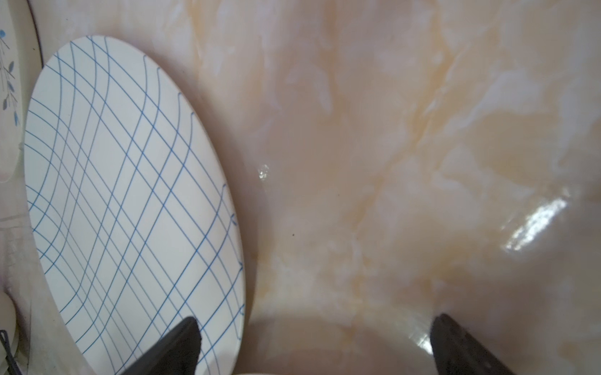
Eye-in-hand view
Prompt: Given the spot at (230, 251) and the spot at (578, 111), return the one farther from the camera.
Response: spot at (230, 251)

Prompt: For this image, determine the depth of the spot at (234, 326). Measure in centimetres. No need to be exact. Leave out the unit.
Response: 13

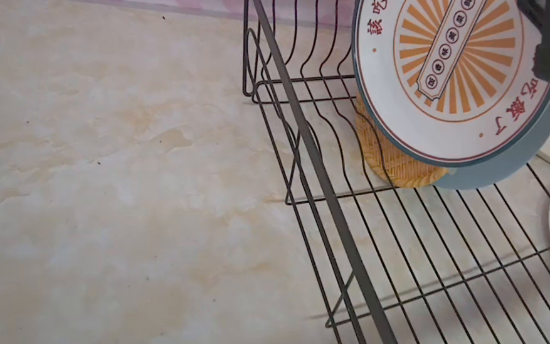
Prompt: Given the spot at (42, 105) and the spot at (57, 208), return the one farther from the camera.
Response: spot at (42, 105)

Prompt: For this image, determine the depth of the spot at (7, 78). Measure in centimetres. No need to be exact. Leave out the unit.
Response: 51

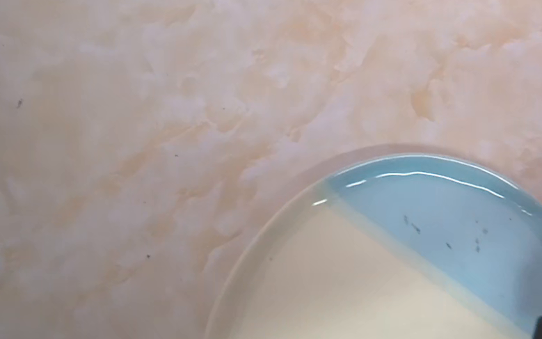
Prompt: Given the spot at (117, 30) and the spot at (228, 283), return the one farther from the camera.
Response: spot at (117, 30)

Prompt: For this image, determine the depth of the spot at (291, 234). Measure in centimetres. No need to be exact. Leave out the unit.
Response: 25

